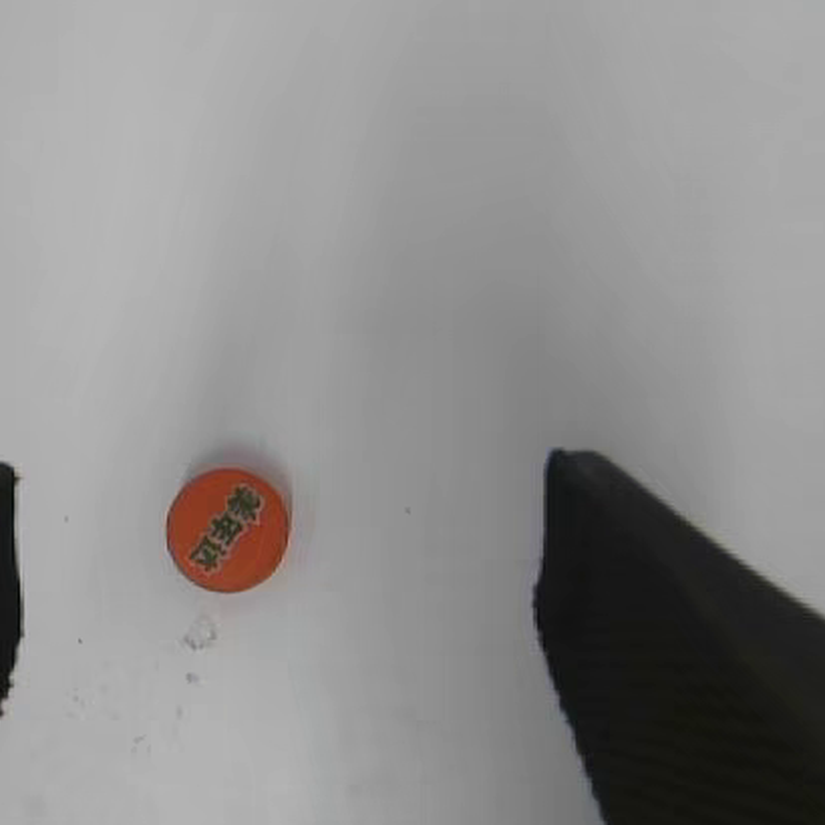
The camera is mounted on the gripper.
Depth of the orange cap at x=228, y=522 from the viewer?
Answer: 22.6 centimetres
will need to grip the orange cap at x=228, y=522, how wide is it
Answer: 2.8 centimetres
